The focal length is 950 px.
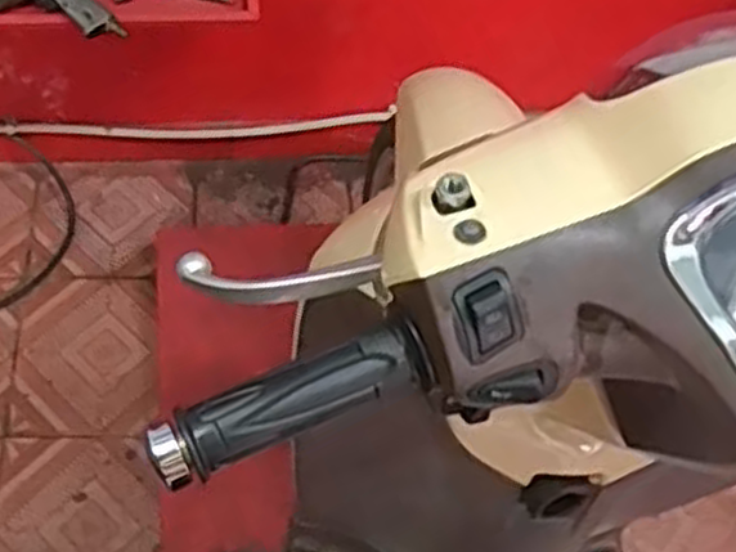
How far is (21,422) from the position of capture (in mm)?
1485

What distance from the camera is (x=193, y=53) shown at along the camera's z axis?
154.3cm

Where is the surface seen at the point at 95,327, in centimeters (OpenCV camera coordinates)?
(-46.5, 8.5, 157.8)

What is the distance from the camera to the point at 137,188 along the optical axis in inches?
67.64

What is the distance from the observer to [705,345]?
439 mm

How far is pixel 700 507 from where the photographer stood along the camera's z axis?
5.157ft

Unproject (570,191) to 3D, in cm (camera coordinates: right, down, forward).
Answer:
(8.9, -3.9, 43.7)

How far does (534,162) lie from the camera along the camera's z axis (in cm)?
46.4

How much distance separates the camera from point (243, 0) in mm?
1279

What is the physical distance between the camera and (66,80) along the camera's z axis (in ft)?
5.07

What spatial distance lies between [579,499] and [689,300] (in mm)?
416

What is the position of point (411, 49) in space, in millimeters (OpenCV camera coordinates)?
(67, -386, 1604)

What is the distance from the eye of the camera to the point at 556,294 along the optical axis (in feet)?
1.39
